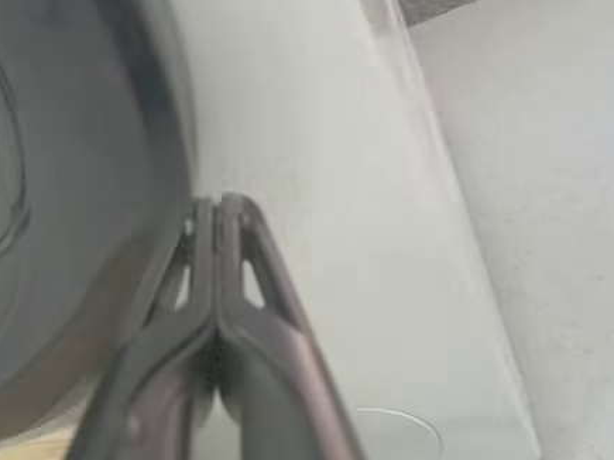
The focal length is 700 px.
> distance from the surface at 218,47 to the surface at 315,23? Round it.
My estimate is 4 cm.
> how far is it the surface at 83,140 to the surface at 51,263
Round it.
About 8 cm apart.
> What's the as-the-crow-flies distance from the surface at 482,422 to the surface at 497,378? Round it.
It's about 5 cm.
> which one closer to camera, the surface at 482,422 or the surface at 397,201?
The surface at 397,201.
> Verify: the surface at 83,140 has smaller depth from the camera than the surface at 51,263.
Yes.
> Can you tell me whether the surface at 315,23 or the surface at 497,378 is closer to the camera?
Should be the surface at 315,23.
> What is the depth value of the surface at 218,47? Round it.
The camera is 27 cm from the surface at 218,47.
